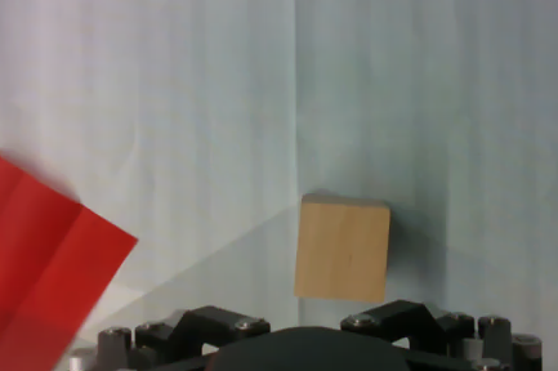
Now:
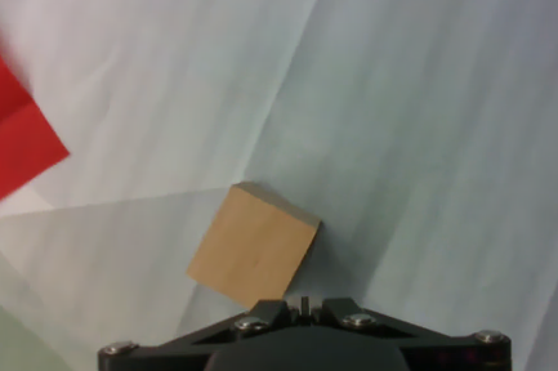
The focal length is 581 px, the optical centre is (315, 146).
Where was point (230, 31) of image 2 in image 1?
[231, 72]
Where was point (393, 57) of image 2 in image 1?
[383, 34]
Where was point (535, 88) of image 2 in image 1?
[515, 9]
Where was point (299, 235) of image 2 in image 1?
[377, 220]
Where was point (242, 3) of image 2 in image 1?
[232, 42]
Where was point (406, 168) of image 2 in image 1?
[435, 124]
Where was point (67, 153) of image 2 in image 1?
[135, 240]
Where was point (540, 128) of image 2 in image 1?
[533, 41]
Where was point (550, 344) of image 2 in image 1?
out of view
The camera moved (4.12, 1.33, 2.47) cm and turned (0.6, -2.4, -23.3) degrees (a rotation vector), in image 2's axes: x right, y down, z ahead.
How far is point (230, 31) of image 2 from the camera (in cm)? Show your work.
Same point in image 1: (231, 72)
Lens distortion: small
Corrected for the turn = (231, 72) rotated by (-0.6, 2.4, 23.3) degrees = (290, 56)
Parallax in x = 290 - 230 = 60 px
Pixels from centre = 290 - 315 = -25 px
Depth = (focal length · move right - pixels from centre · move ahead) / parallax = (581 · 4.12 - (-25) · 2.47) / 60 = (2393.72 - (-61.75)) / 60 = 2455.47 / 60 = 40.9 cm
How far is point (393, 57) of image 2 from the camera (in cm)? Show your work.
Same point in image 1: (383, 34)
Lens distortion: small
Corrected for the turn = (383, 34) rotated by (-0.6, 2.4, 23.3) degrees = (445, 80)
Parallax in x = 445 - 393 = 52 px
Pixels from centre = 445 - 315 = 130 px
Depth = (focal length · move right - pixels from centre · move ahead) / parallax = (581 · 4.12 - 130 · 2.47) / 52 = (2393.72 - 321.1) / 52 = 2072.62 / 52 = 39.9 cm
